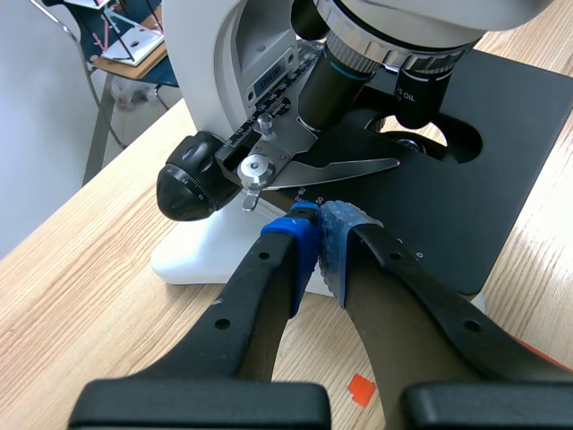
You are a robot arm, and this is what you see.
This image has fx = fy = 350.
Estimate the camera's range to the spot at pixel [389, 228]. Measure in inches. Roughly 5.9 in.
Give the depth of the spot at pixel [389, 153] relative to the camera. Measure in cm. That's 16.7 cm.
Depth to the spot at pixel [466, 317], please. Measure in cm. Around 7.0 cm.
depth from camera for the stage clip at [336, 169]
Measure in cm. Close to 16.6 cm.
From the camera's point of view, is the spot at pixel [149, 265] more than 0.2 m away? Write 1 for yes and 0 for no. 1
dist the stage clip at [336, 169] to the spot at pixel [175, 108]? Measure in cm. It comes to 38.4 cm.
